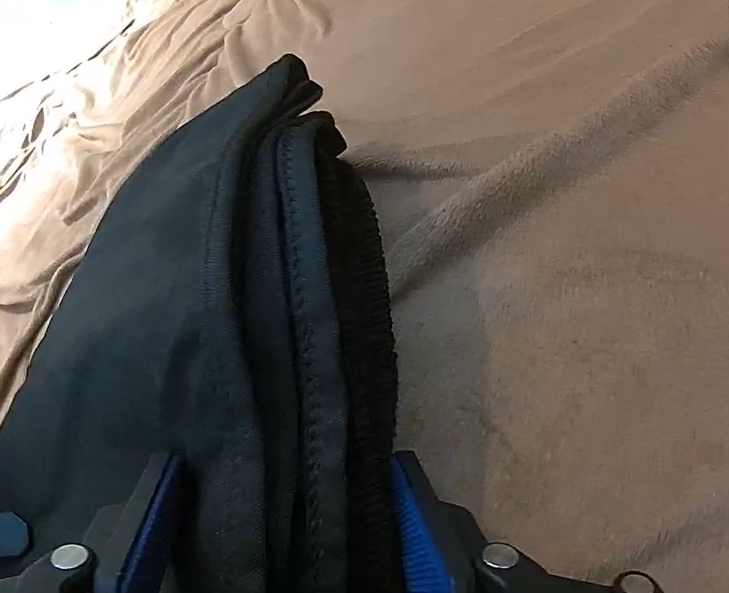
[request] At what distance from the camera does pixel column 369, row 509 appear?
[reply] 10.3 centimeters
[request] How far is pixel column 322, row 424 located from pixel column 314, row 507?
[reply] 1.8 centimeters
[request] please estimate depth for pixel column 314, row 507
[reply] 9.5 centimeters
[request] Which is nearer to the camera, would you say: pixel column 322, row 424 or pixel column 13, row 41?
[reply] pixel column 322, row 424
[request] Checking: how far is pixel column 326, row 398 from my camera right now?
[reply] 10.7 centimeters
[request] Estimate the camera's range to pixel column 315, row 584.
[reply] 8.8 centimeters
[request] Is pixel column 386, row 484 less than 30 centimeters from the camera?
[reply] yes
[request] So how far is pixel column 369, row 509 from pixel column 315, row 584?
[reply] 2.1 centimeters
